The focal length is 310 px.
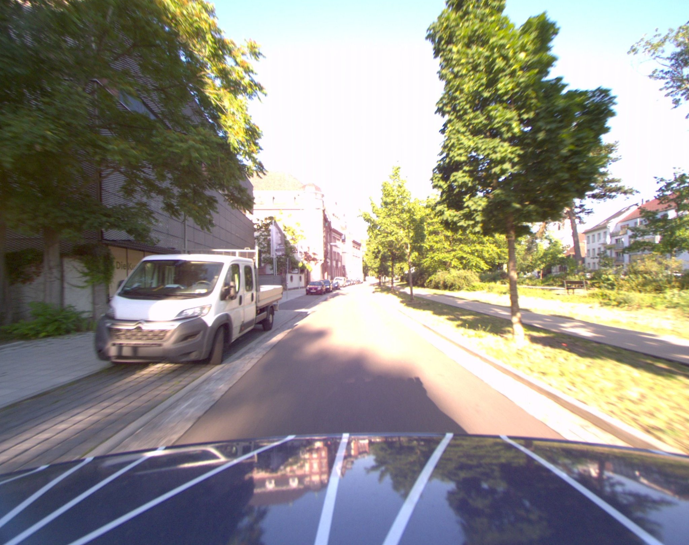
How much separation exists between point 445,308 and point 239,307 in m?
11.8

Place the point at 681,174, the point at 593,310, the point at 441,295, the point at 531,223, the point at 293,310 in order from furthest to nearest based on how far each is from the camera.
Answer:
the point at 681,174 → the point at 441,295 → the point at 293,310 → the point at 593,310 → the point at 531,223

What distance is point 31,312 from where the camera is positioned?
790 centimetres

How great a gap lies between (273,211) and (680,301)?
55.0 metres

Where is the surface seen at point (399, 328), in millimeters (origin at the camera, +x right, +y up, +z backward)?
(1847, -1932, -10382)

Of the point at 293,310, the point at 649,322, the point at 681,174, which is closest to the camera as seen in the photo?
the point at 649,322

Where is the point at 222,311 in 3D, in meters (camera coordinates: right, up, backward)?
(-2.34, -0.76, -5.88)

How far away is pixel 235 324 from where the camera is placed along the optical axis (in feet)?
21.7

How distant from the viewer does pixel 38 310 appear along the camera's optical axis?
8.58 meters

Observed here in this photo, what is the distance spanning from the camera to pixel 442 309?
15.1m

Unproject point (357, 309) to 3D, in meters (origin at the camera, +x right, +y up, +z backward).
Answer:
(0.74, -2.02, -16.87)

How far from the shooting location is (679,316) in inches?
353

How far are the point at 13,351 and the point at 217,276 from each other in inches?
203

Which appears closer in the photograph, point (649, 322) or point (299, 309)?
point (649, 322)

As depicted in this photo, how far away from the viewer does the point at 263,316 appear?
9227mm

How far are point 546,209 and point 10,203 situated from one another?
13.6 m

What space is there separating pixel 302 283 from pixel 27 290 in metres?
40.9

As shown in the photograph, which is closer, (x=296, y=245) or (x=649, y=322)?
(x=649, y=322)

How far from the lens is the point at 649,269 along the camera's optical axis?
2577 cm

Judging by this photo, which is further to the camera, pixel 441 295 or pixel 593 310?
pixel 441 295

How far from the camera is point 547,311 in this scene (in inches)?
498

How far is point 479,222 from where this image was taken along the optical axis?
6.13 m

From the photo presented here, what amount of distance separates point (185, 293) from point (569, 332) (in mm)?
9807
